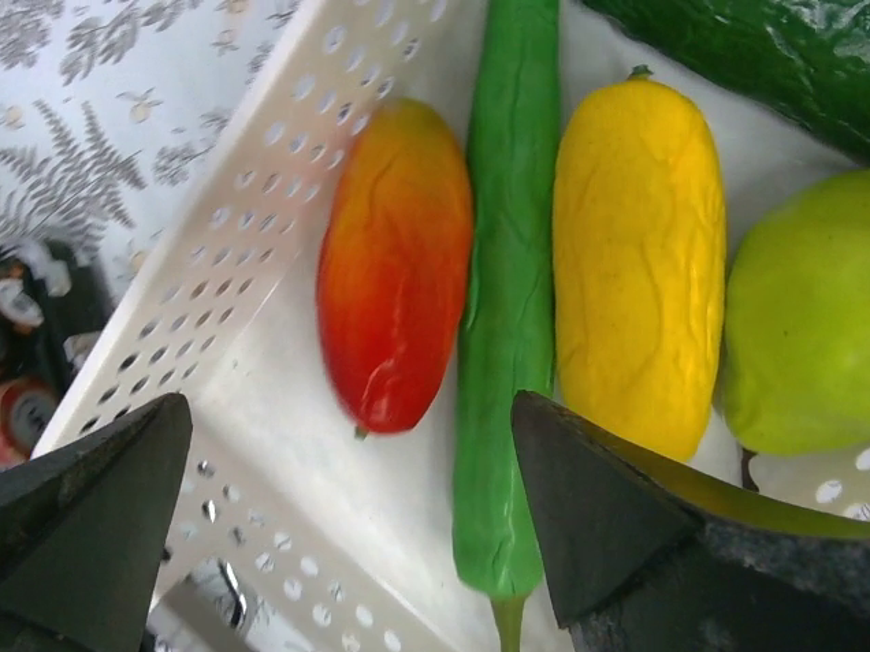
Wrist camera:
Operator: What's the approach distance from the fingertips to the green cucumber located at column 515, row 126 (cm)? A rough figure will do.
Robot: Still 9 cm.
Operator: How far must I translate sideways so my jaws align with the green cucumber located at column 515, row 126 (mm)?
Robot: 53 mm to the right, approximately.
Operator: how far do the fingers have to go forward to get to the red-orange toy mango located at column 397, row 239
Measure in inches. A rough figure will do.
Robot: Around 2 in to go.
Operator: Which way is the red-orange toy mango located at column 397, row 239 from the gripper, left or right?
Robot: Right!
